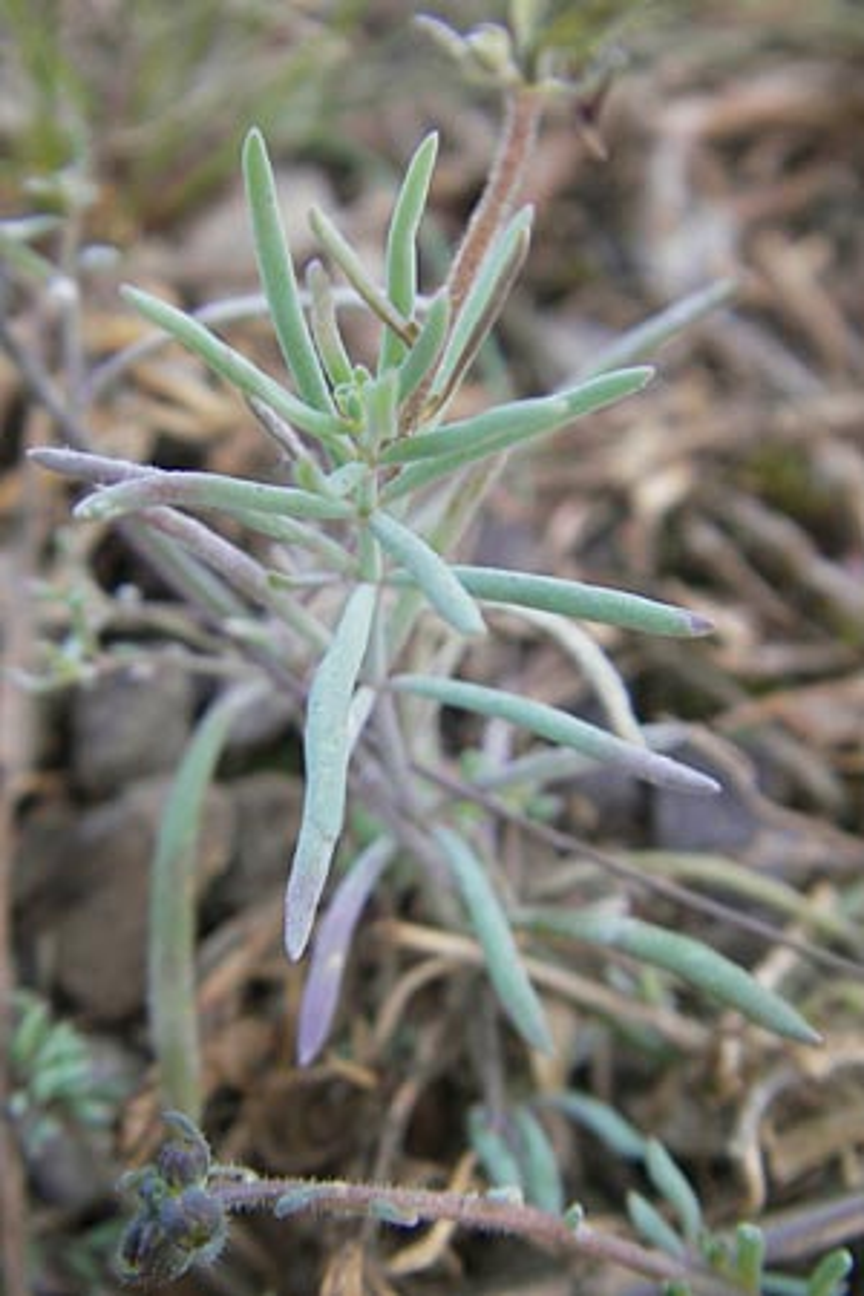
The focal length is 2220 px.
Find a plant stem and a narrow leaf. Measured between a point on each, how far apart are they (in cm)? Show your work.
Plant stem: pixel (496, 191), depth ≈ 13.2 cm
Narrow leaf: pixel (182, 914), depth ≈ 14.4 cm
Difference in the image plane ≈ 4.9 cm
Depth difference = 14.4 − 13.2 = 1.2 cm
Straight-line distance = √(difference in the image plane² + depth difference²) = √(4.9² + 1.2²) = 5.0 cm
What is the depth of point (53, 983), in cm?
15.7
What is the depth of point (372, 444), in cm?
12.2
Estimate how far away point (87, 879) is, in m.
0.159
